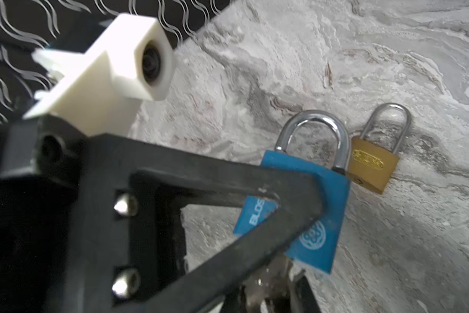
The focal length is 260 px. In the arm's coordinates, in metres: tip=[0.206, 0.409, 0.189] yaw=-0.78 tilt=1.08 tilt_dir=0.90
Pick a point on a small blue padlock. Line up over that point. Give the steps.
Small blue padlock: pixel (311, 249)
Where the gripper would land: (266, 290)
Gap right in the image ≈ 0.018 m
Gap up in the image ≈ 0.011 m
Image right, in the arm's axes = (cos(yaw), sin(yaw)) = (cos(-0.78), sin(-0.78)) = (0.711, -0.703)
Image up, in the arm's axes = (-sin(yaw), cos(yaw)) = (0.703, 0.711)
Move = gap right × image right + gap up × image up = 0.018 × (0.711, -0.703) + 0.011 × (0.703, 0.711) = (0.021, -0.005) m
Target = tip + move = (0.206, 0.409) + (0.021, -0.005) = (0.227, 0.404) m
Distance to move = √(0.021² + (-0.005)²) = 0.022 m
Already lined up (within 0.02 m)? 0.022 ≥ 0.02, so no
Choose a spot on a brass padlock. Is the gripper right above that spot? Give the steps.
Brass padlock: pixel (372, 163)
Where the gripper would land: (266, 290)
Gap right in the image ≈ 0.088 m
Gap up in the image ≈ 0.133 m
Image right, in the arm's axes = (cos(yaw), sin(yaw)) = (cos(-0.78), sin(-0.78)) = (0.711, -0.703)
Image up, in the arm's axes = (-sin(yaw), cos(yaw)) = (0.703, 0.711)
Move = gap right × image right + gap up × image up = 0.088 × (0.711, -0.703) + 0.133 × (0.703, 0.711) = (0.156, 0.033) m
Target = tip + move = (0.206, 0.409) + (0.156, 0.033) = (0.362, 0.442) m
Distance to move = √(0.156² + 0.033²) = 0.159 m
Lined up (within 0.02 m)? 0.159 ≥ 0.02, so no
